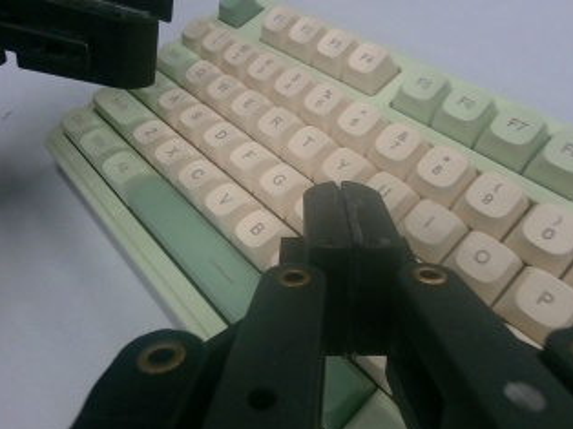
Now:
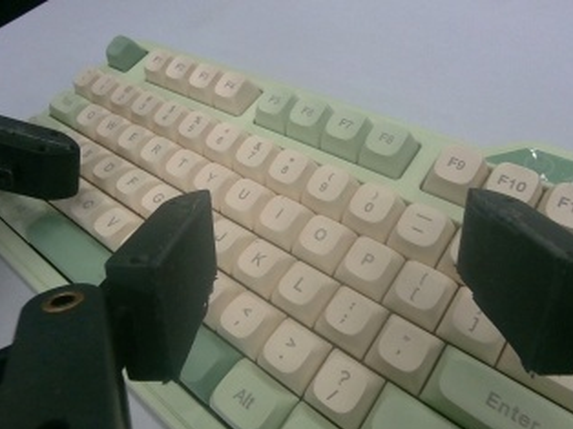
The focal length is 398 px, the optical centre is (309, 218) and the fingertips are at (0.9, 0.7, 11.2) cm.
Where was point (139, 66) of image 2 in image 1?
[255, 23]
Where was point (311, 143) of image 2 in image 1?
[462, 140]
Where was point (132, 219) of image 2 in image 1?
[246, 200]
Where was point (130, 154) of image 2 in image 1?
[245, 123]
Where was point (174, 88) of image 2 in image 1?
[294, 53]
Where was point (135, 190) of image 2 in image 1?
[252, 167]
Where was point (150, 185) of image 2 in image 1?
[269, 163]
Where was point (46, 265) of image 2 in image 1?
[146, 233]
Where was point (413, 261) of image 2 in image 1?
out of view
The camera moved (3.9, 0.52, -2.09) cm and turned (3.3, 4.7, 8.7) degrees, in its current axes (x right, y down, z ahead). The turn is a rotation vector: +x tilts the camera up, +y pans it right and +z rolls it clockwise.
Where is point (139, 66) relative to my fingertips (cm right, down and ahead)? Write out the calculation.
Same point in image 1: (255, 23)
Lens distortion: small
Corrected for the turn = (255, 23) rotated by (-3.3, -4.7, -8.7) degrees = (196, 60)
Parallax in x = 196 - 139 = 57 px
Pixels from centre = 196 - 309 = -113 px
Depth = (focal length * move right - pixels from centre * move ahead) / parallax = (398 * 3.9 - (-113) * (-2.09)) / 57 = (1552.2 - 236.17) / 57 = 1316.03 / 57 = 23.1 cm
Right of the camera = (x - centre x) * depth / focal length = (139 - 309) * 23.1 / 398 = -9.9 cm
Down from the camera = (y - centre y) * depth / focal length = (66 - 218) * 23.1 / 398 = -8.8 cm
From the fingertips = (right, down, depth) - fingertips = (-9.9, -8.8, 23.1) - (0.9, 0.7, 11.2) = (-10.8, -9.5, 11.9) cm
Would the fingertips close on that exact spot? no
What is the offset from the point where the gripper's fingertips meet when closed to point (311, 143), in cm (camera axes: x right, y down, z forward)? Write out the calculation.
Same point in image 1: (462, 140)
Lens distortion: small
Corrected for the turn = (462, 140) rotated by (-3.3, -4.7, -8.7) degrees = (413, 146)
Parallax in x = 413 - 311 = 102 px
Pixels from centre = 413 - 309 = 104 px
Depth = (focal length * move right - pixels from centre * move ahead) / parallax = (398 * 3.9 - 104 * (-2.09)) / 102 = (1552.2 - (-217.36)) / 102 = 1769.56 / 102 = 17.3 cm
Right of the camera = (x - centre x) * depth / focal length = (311 - 309) * 17.3 / 398 = 0.1 cm
Down from the camera = (y - centre y) * depth / focal length = (143 - 218) * 17.3 / 398 = -3.3 cm
From the fingertips = (right, down, depth) - fingertips = (0.1, -3.3, 17.3) - (0.9, 0.7, 11.2) = (-0.8, -4.0, 6.1) cm
Would the fingertips close on that exact spot? no
